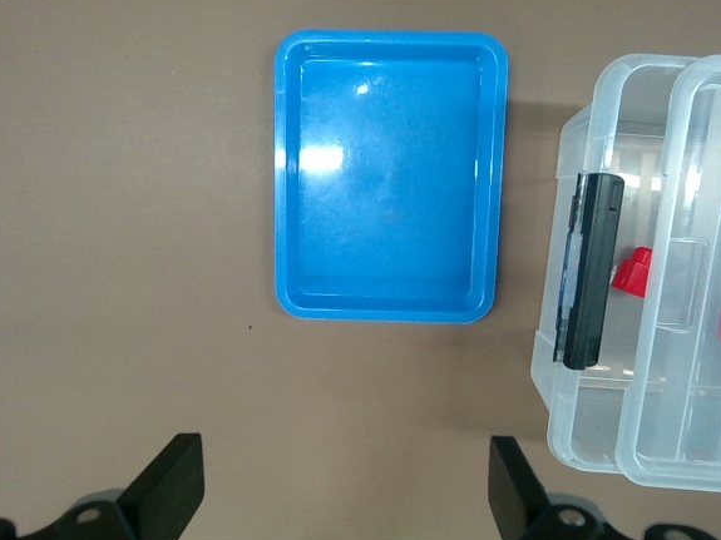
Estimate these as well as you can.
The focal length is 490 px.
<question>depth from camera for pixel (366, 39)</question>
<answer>Roughly 21.7 in from the viewpoint.</answer>
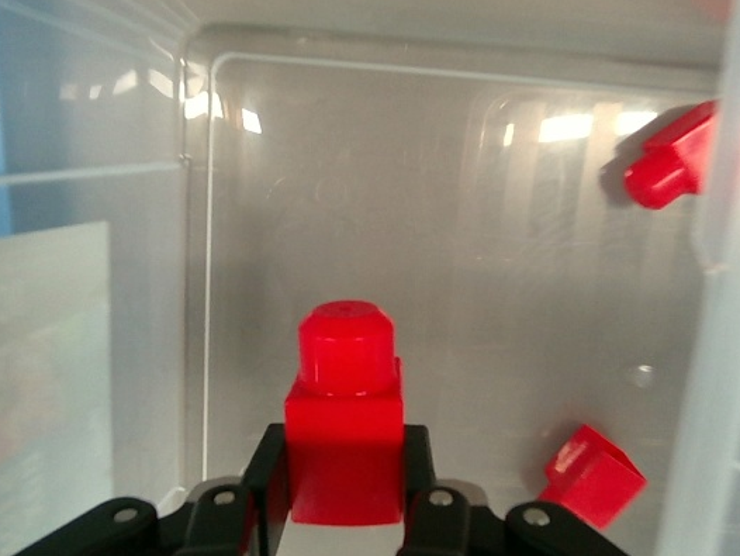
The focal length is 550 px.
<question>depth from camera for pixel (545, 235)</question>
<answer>Roughly 11.5 in from the viewpoint.</answer>
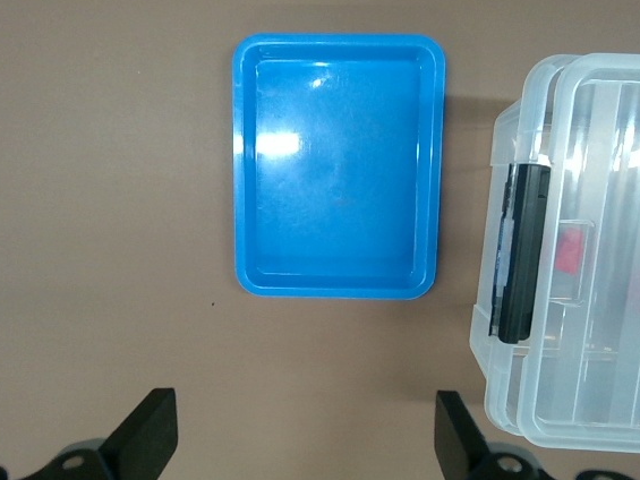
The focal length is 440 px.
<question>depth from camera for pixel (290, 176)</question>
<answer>Roughly 23.4 in from the viewpoint.</answer>
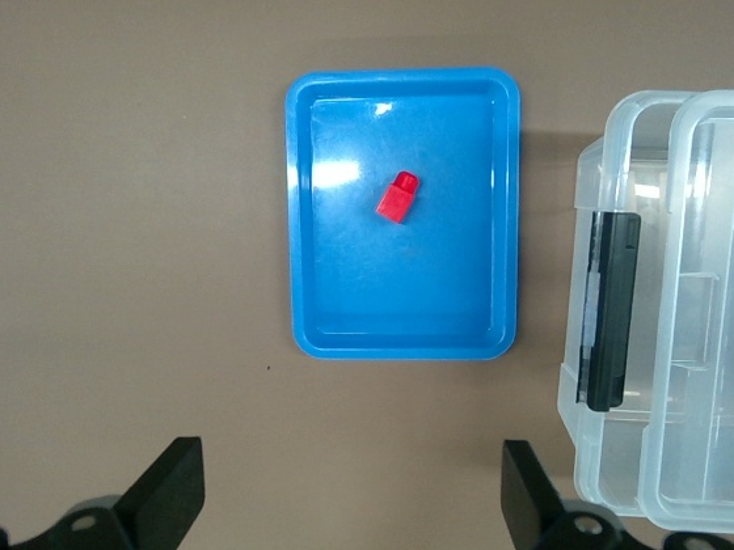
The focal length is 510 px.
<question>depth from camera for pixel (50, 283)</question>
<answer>Roughly 26.0 in from the viewpoint.</answer>
